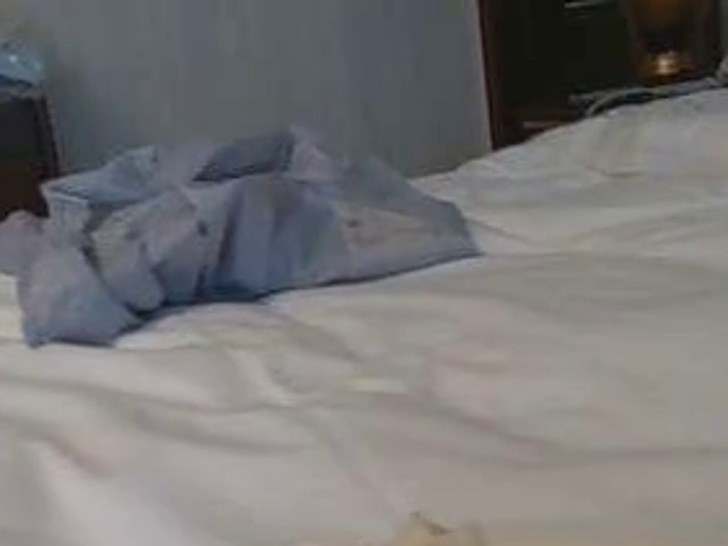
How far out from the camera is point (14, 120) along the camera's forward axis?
2661 millimetres

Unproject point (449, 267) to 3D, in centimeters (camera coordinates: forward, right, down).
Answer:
(85.3, 7.0, -0.3)

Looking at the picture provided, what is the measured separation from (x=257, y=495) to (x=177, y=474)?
4.8 cm

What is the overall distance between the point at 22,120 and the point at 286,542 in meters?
2.50

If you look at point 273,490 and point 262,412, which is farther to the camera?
point 262,412

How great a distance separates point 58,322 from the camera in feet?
2.43

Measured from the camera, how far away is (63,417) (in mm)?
556

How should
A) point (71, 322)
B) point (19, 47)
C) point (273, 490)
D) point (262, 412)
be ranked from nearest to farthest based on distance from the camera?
1. point (273, 490)
2. point (262, 412)
3. point (71, 322)
4. point (19, 47)

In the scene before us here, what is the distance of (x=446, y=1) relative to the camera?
3646 mm

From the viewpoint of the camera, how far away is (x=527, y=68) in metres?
3.60

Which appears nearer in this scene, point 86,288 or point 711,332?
point 711,332

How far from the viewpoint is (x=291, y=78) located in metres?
3.47

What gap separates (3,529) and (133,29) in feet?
9.87

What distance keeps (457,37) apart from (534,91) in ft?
1.12

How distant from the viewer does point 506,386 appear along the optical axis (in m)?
0.53

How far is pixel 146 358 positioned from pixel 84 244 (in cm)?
21.6

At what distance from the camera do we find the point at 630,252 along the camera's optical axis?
84.4cm

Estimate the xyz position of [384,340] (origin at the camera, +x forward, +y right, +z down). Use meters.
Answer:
(0.643, 0.012, 0.043)

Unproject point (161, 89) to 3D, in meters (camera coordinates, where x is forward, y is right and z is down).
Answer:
(3.303, -0.650, -0.587)

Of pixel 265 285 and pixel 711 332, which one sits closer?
pixel 711 332

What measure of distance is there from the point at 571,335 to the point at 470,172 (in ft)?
3.27

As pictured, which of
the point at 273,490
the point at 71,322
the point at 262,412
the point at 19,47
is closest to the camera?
the point at 273,490

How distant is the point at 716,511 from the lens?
0.39 meters
